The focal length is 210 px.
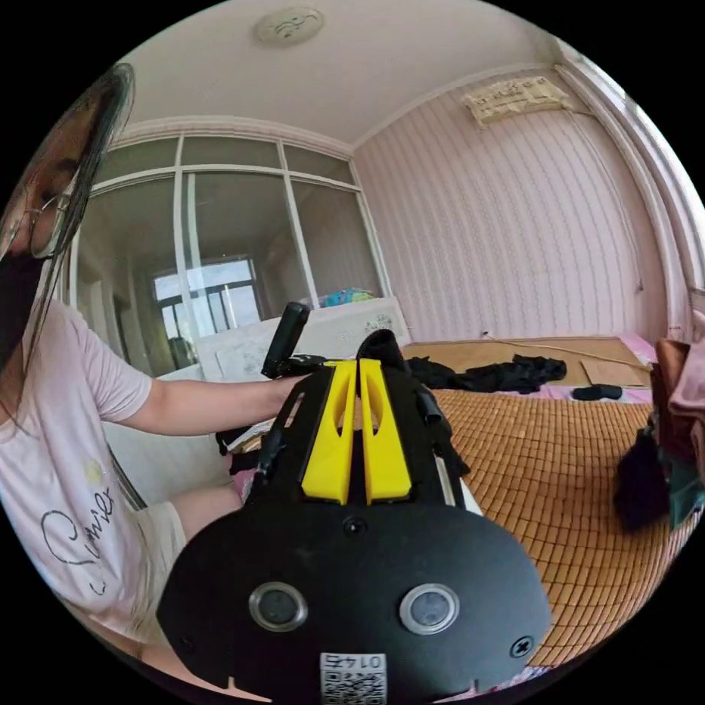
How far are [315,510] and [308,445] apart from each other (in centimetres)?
2.6

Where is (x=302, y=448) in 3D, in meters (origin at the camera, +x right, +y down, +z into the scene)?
(-0.018, 0.034, 0.068)

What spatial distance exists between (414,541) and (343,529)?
1.8 cm

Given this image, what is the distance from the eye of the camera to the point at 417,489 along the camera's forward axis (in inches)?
2.19

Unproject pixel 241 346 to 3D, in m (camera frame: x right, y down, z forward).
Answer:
(-0.758, -0.044, 1.330)

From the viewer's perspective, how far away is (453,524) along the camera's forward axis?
0.040m

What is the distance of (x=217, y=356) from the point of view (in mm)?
1227

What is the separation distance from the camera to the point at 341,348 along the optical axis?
188.1cm

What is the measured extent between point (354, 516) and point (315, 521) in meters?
0.010

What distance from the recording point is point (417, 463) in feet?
0.207

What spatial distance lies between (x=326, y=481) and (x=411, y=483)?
27mm

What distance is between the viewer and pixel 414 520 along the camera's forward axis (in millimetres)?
43

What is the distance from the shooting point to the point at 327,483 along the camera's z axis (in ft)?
0.191

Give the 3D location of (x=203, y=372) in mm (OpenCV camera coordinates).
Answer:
(-962, 120, 1165)

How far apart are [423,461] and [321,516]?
0.038 m

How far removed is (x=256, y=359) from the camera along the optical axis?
1.385 m

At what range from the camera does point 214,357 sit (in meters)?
1.215

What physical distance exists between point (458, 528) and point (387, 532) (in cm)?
1.9
